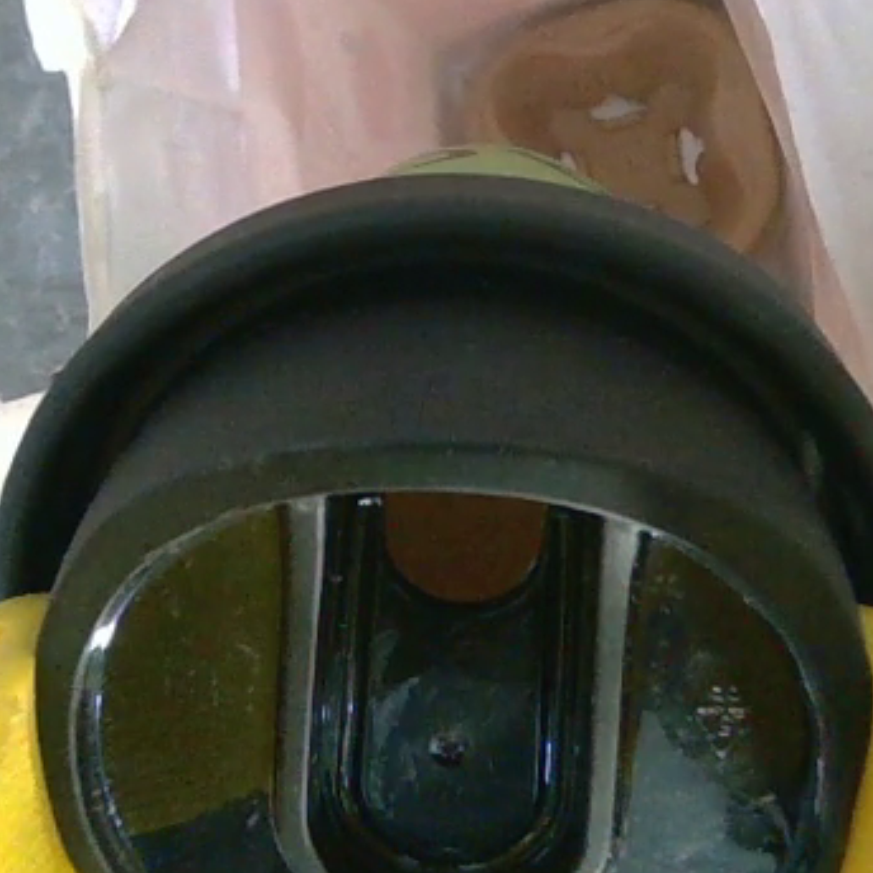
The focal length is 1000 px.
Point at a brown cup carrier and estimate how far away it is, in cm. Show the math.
Location: (630, 90)
Opposite edges: (513, 37), (778, 153)
Apparent size = √((778 - 513)² + (153 - 37)²) = 289 px
True size ≈ 10.1 cm
Depth = focal length · true size / apparent size = 1000 · 10.1 / 289 = 34.9 cm
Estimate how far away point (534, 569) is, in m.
0.085
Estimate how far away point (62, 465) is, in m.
0.086
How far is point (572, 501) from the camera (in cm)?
6.5
